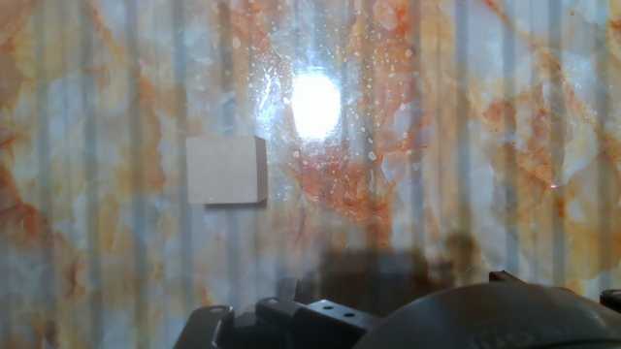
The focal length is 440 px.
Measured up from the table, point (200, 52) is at 0.0in.
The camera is 16.9in above the table.
